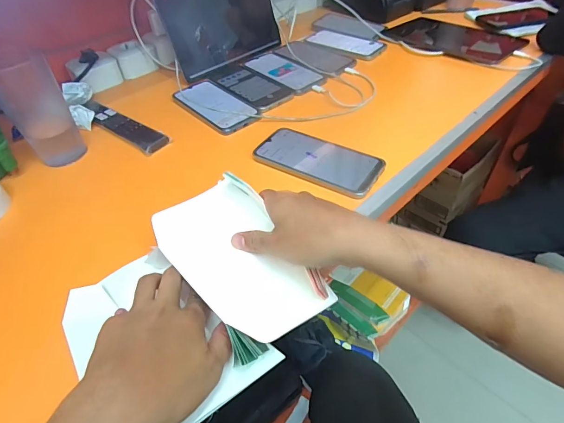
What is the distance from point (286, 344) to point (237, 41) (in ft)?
2.233

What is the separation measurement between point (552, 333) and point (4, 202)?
612mm

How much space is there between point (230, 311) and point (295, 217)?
9.5 cm

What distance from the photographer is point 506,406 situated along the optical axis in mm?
1015

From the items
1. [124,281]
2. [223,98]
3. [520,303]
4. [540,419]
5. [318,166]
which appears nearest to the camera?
[520,303]

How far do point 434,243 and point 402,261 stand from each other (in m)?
0.031

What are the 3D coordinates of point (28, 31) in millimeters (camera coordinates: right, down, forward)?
(-430, -305, 602)

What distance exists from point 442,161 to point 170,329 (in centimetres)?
42.8

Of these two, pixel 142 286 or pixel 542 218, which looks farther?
pixel 542 218

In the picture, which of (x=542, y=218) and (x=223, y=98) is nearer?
(x=223, y=98)

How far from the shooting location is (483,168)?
3.540ft

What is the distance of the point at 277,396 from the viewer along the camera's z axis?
31.76 inches

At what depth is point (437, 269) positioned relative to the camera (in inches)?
10.25

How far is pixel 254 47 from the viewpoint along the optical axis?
0.757 meters

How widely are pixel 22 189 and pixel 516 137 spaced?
1.200m

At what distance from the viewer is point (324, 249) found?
0.934 ft

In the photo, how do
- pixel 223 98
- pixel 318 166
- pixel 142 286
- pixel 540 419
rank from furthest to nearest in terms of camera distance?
pixel 540 419 → pixel 223 98 → pixel 318 166 → pixel 142 286

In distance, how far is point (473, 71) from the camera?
0.661 meters

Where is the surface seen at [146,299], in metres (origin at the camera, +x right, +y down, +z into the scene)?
(-0.113, 0.074, 0.297)

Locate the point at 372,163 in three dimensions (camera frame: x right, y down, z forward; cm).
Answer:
(11.9, -6.4, 47.0)

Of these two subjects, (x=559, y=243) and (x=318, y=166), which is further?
(x=559, y=243)

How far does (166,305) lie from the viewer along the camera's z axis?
0.294 metres

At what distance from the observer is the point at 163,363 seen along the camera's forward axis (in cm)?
23.9
